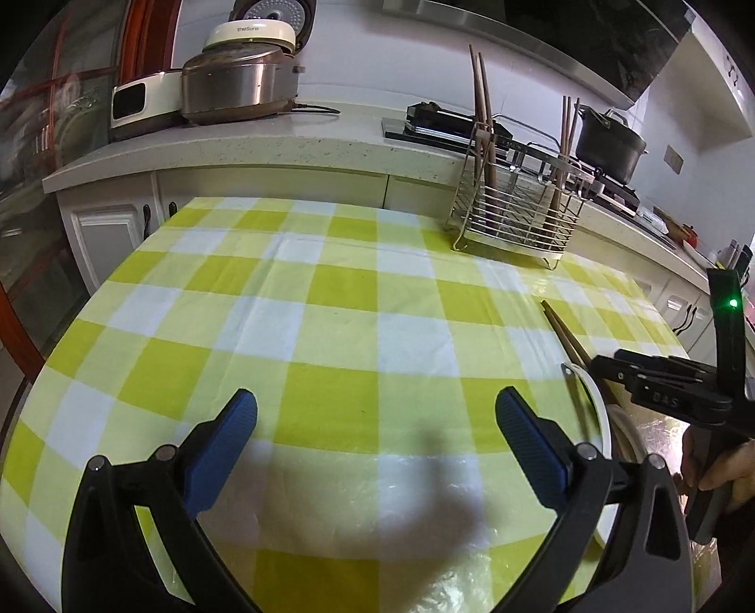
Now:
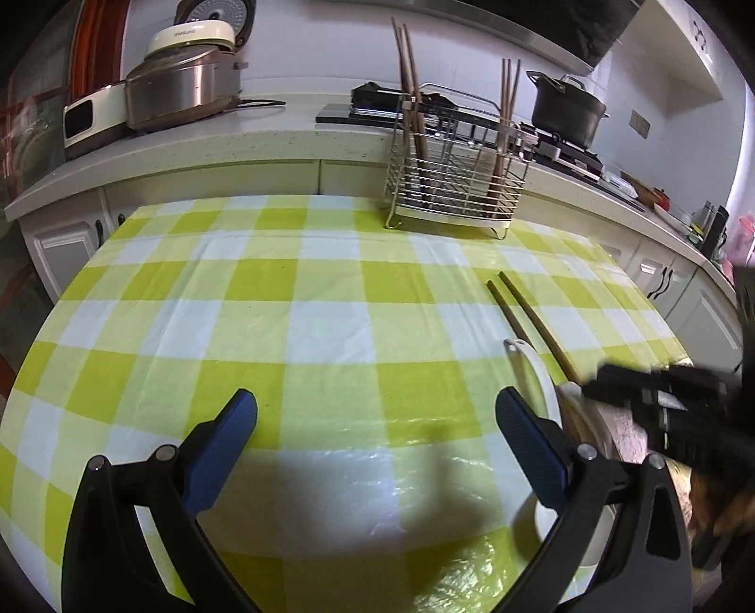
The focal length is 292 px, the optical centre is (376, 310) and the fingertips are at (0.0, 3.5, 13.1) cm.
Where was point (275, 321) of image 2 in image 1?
[364, 330]
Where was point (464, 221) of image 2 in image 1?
[522, 250]
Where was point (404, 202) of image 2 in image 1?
[472, 226]
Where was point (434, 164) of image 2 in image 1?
[502, 193]
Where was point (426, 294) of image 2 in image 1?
[496, 317]
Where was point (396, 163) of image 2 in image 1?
[465, 188]
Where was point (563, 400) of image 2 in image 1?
[610, 420]
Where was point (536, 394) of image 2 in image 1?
[587, 414]
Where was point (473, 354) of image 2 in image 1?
[538, 375]
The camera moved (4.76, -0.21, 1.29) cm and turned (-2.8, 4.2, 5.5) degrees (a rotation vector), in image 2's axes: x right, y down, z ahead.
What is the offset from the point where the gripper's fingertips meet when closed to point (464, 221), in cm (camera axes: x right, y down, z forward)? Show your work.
In image 1: (522, 250)
Lens distortion: too large to triangulate
Depth by eye ≈ 30.7 cm
Right of the camera ≈ 9.8 cm
Down from the camera ≈ -9.9 cm
From the fingertips = (right, down, depth) - fingertips = (9.8, -9.9, 30.7) - (0.0, 3.5, 13.1) = (9.8, -13.4, 17.6) cm
Between the fingers? no
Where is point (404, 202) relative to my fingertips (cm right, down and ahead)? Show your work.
In image 1: (472, 226)
Lens distortion: too large to triangulate
Depth by eye ≈ 30.5 cm
Right of the camera ≈ 3.1 cm
Down from the camera ≈ -11.9 cm
From the fingertips = (right, down, depth) - fingertips = (3.1, -11.9, 30.5) - (0.0, 3.5, 13.1) = (3.1, -15.4, 17.4) cm
Between the fingers? no
